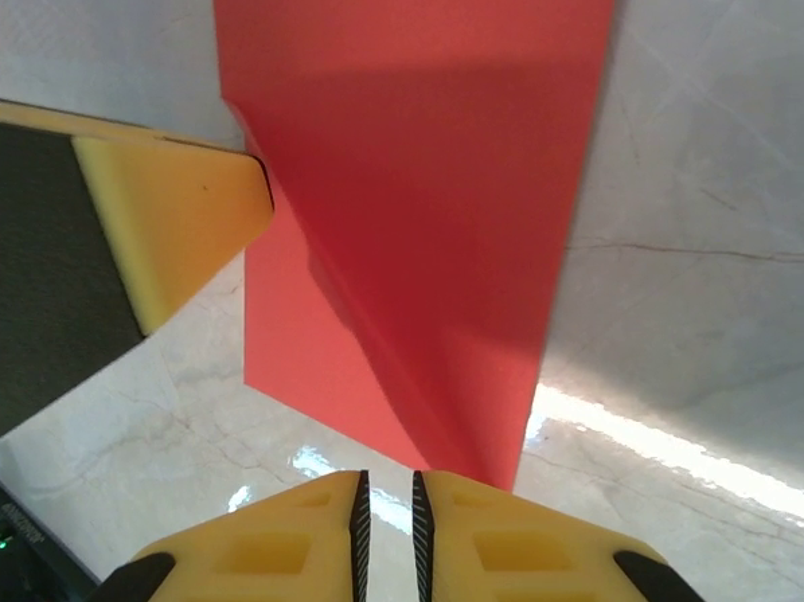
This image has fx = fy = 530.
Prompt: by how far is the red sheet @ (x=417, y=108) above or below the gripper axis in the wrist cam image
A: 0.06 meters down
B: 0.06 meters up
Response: B: 0.06 meters up

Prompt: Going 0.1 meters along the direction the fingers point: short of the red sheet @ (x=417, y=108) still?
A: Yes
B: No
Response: B: No

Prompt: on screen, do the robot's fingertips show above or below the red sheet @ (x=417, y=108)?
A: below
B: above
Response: A: below

